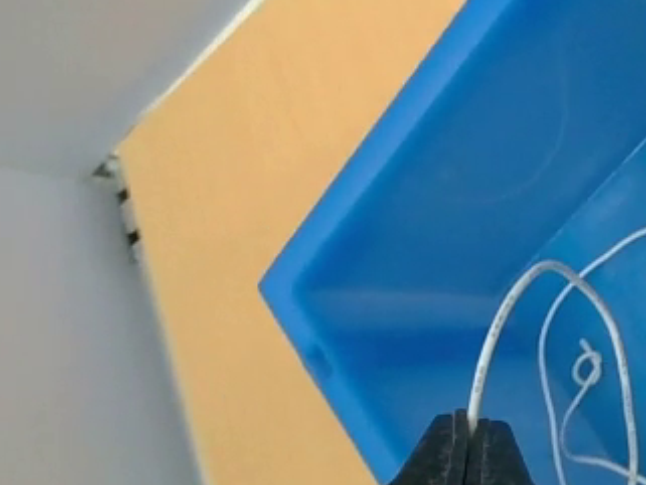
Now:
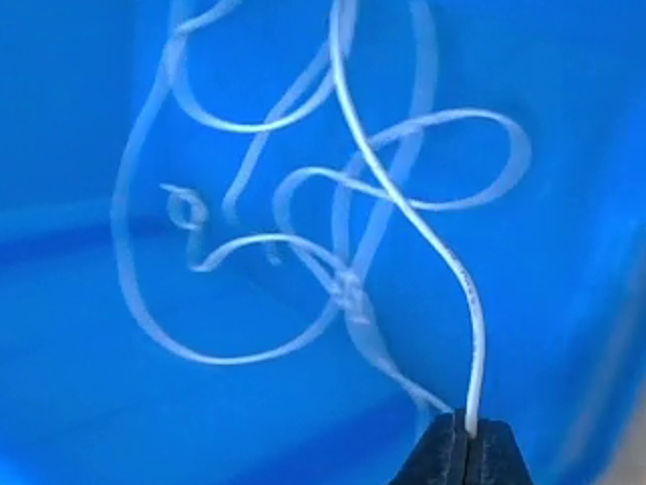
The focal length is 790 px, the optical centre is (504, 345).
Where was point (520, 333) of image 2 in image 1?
out of view
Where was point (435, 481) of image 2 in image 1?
on the gripper
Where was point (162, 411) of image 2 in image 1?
out of view
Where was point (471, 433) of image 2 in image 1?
on the gripper
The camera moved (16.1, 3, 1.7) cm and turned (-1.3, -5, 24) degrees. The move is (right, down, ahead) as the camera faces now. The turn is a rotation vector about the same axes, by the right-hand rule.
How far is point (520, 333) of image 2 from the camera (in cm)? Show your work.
Match in image 1: out of view, so can't triangulate
Depth ≈ 22.0 cm
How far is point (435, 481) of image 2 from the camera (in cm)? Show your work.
Match in image 1: it moves with the camera, so can't triangulate
Depth ≈ 10.7 cm
